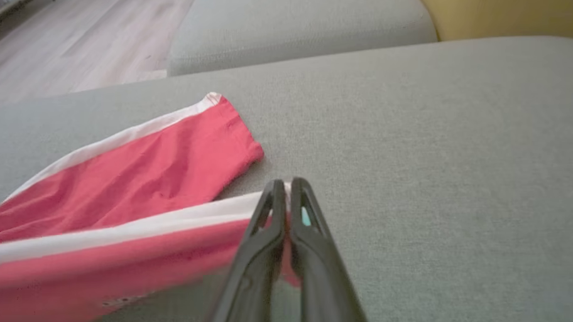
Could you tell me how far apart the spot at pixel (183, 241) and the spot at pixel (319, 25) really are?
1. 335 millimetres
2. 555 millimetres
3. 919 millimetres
2
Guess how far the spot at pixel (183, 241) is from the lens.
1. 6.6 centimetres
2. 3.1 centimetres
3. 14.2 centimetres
3
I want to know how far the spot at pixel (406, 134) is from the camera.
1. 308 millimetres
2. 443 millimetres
1
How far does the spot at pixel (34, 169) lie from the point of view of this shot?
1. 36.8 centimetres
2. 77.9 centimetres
1
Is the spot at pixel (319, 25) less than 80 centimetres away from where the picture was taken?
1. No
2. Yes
2
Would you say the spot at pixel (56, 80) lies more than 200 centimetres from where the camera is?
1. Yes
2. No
2
